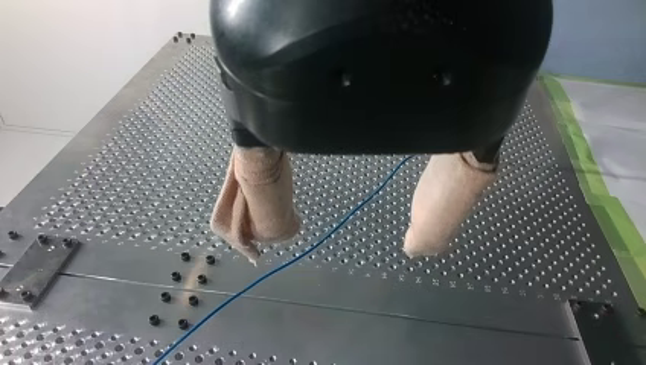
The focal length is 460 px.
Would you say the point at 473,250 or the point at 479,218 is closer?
the point at 473,250

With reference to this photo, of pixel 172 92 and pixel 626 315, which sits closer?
pixel 626 315

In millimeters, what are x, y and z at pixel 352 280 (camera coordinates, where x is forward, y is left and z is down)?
(538, -28, 98)

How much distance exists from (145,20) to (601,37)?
133.9cm

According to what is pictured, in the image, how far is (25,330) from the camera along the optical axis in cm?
46.3

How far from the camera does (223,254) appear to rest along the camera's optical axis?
0.557m

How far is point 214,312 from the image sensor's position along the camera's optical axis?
468mm

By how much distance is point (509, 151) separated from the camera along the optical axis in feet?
2.523

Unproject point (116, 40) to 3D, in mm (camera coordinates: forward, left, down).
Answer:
(1570, 715, -530)

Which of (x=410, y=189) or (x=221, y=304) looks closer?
(x=221, y=304)

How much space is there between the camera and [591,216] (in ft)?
2.144

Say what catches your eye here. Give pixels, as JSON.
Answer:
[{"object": "blue cable", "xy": [319, 242]}]

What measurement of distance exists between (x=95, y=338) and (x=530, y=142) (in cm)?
70.8

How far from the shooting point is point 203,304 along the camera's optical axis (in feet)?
1.639

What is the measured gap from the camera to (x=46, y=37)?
5.216ft

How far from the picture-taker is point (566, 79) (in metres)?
1.009

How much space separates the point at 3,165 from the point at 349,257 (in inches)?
68.90

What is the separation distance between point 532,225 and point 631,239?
13.0cm
